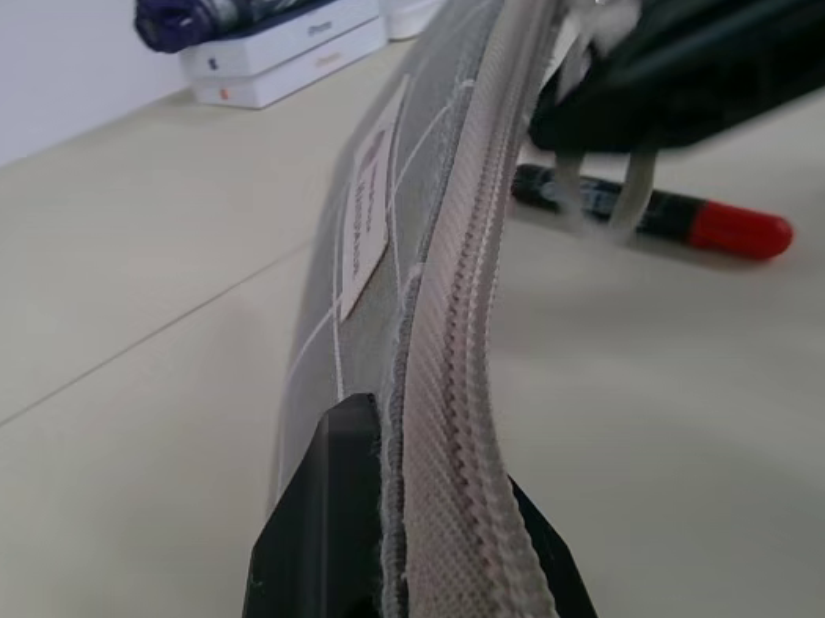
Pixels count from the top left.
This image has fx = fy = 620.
How wide does the hand have to open to take the red cap?
about 2 cm
